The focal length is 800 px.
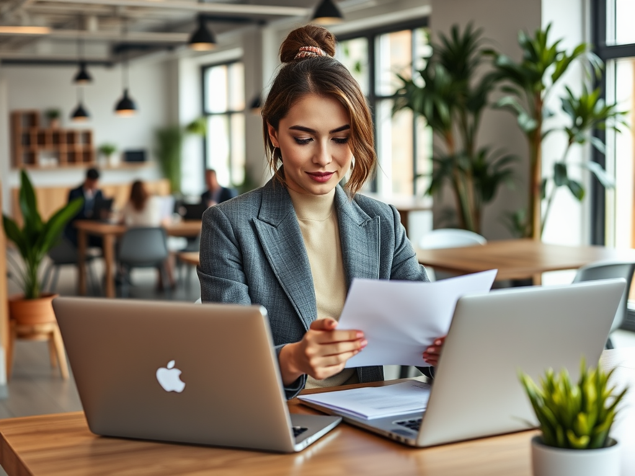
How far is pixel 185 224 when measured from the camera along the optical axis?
305 inches

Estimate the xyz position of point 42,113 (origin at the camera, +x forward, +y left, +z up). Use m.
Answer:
(13.44, 4.61, 2.08)

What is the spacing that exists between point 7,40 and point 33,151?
6.71 feet

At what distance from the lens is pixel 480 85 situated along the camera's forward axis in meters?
5.84

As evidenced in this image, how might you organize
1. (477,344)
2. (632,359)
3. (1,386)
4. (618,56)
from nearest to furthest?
(477,344) → (632,359) → (1,386) → (618,56)

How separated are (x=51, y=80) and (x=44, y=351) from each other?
8.79 meters

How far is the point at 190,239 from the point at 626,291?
5.51m

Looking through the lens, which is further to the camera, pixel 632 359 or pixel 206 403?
pixel 632 359

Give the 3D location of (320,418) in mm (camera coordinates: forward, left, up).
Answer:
(1366, -5, -308)

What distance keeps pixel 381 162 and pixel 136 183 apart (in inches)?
133

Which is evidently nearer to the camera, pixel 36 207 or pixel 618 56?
pixel 36 207

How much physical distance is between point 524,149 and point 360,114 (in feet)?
16.1

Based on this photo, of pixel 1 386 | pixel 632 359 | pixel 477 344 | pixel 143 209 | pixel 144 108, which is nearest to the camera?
pixel 477 344

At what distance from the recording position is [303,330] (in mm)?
1693

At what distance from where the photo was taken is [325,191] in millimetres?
1697

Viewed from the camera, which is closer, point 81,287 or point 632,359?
point 632,359

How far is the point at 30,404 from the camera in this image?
4320 millimetres

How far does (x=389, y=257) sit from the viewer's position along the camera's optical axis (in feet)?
6.04

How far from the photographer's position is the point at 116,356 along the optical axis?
1229mm

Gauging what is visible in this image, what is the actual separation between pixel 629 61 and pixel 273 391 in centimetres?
547

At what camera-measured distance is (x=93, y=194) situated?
8.73 m

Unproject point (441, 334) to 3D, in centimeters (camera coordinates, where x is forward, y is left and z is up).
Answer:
(136, -21, -16)

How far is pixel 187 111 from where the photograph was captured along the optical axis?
14008mm
